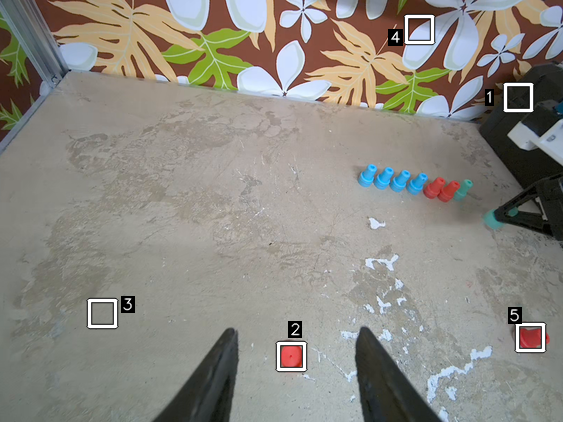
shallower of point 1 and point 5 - point 5
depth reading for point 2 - 10.7 inches
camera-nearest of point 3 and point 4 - point 3
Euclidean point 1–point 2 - 28.5 inches
